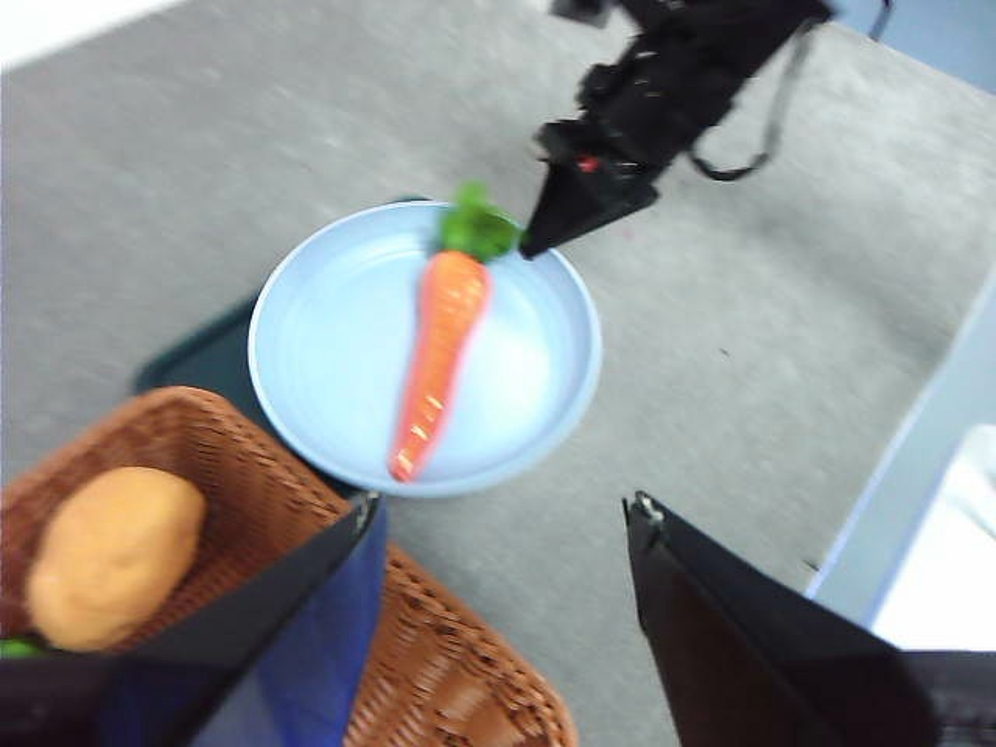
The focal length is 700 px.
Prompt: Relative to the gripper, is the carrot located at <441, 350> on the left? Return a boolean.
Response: true

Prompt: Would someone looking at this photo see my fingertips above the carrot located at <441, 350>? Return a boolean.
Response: false

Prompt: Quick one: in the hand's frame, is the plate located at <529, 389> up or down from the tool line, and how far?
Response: 105 millimetres down

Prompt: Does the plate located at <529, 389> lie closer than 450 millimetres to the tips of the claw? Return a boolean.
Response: true

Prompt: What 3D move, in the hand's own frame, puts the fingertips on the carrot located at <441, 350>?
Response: 44 millimetres left / 72 millimetres down / 313 millimetres forward

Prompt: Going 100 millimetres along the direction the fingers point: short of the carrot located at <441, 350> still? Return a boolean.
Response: true

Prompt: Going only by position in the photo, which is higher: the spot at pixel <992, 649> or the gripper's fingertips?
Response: the gripper's fingertips

